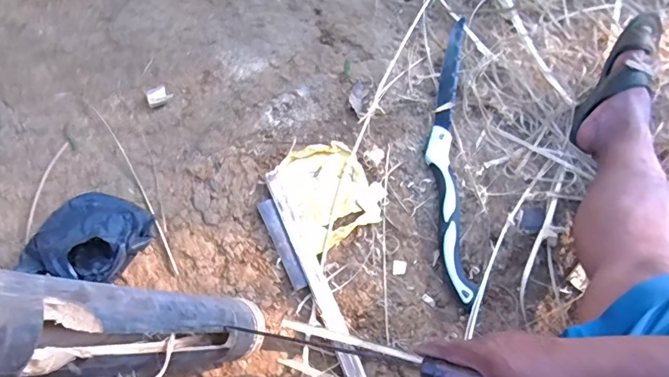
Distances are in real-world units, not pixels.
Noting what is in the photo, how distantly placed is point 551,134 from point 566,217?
0.547 feet

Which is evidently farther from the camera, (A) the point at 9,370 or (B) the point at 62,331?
(B) the point at 62,331

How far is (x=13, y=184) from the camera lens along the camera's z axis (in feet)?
2.65

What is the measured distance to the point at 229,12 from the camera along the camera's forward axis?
39.63 inches

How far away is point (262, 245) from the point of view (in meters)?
0.77

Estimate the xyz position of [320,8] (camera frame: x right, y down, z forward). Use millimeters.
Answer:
(-32, -409, 1027)

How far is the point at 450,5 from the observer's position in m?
1.05

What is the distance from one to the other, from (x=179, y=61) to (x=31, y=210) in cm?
39.6

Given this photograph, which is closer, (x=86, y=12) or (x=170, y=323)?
(x=170, y=323)

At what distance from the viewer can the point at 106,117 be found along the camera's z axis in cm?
88.3

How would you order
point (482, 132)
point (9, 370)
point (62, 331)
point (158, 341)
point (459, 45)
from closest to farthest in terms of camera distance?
point (9, 370), point (62, 331), point (158, 341), point (482, 132), point (459, 45)

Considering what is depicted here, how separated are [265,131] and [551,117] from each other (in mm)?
556

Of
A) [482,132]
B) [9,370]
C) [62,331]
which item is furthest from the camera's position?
[482,132]

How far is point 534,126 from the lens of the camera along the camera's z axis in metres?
0.89

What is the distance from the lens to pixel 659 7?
108.0 centimetres

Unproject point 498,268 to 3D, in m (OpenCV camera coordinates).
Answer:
(0.281, 0.136, 0.772)

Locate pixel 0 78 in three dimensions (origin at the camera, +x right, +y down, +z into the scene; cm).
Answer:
(-67.9, -22.5, 90.8)

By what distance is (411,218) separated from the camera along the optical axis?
0.81m

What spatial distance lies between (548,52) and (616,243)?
19.59 inches

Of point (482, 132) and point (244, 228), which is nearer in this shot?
point (244, 228)

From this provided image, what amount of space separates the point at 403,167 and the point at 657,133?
492 mm

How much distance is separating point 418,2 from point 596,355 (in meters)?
0.89

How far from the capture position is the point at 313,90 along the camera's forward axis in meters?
0.93
